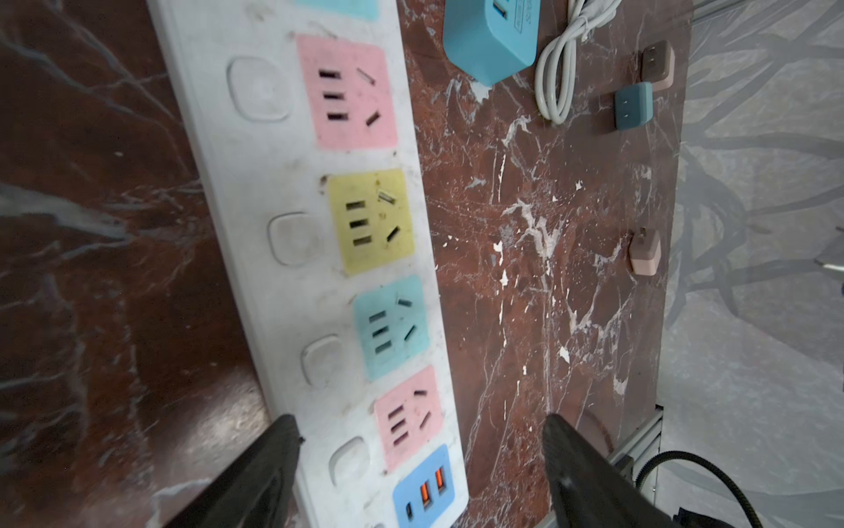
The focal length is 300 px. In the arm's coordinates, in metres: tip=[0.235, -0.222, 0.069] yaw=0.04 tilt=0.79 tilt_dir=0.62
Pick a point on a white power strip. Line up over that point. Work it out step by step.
White power strip: at (306, 292)
Going straight down, the gripper lands at: (366, 394)
Error right in the image ≈ -0.022 m
Error up in the image ≈ 0.041 m
Image right, in the arm's axes = (cos(yaw), sin(yaw)) = (cos(0.04), sin(0.04)) = (0.999, 0.040)
Image up, in the arm's axes = (-sin(yaw), cos(yaw)) = (-0.040, 0.999)
Move = error right · image right + error up · image up = -0.022 · (0.999, 0.040) + 0.041 · (-0.040, 0.999) = (-0.024, 0.040) m
New position = tip + move = (0.235, -0.222) + (-0.024, 0.040) = (0.211, -0.182) m
Length of the move = √((-0.024)² + 0.040²) = 0.047 m
Lined up before the move (within 0.02 m)? 0.047 ≥ 0.02, so no
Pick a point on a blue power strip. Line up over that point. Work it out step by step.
Blue power strip: at (490, 30)
Going straight down, the gripper lands at: (366, 394)
Error right in the image ≈ 0.073 m
Error up in the image ≈ 0.158 m
Image right, in the arm's axes = (cos(yaw), sin(yaw)) = (cos(0.04), sin(0.04)) = (0.999, 0.040)
Image up, in the arm's axes = (-sin(yaw), cos(yaw)) = (-0.040, 0.999)
Move = error right · image right + error up · image up = 0.073 · (0.999, 0.040) + 0.158 · (-0.040, 0.999) = (0.067, 0.161) m
New position = tip + move = (0.235, -0.222) + (0.067, 0.161) = (0.302, -0.061) m
Length of the move = √(0.067² + 0.161²) = 0.174 m
Lined up before the move (within 0.02 m)? 0.174 ≥ 0.02, so no
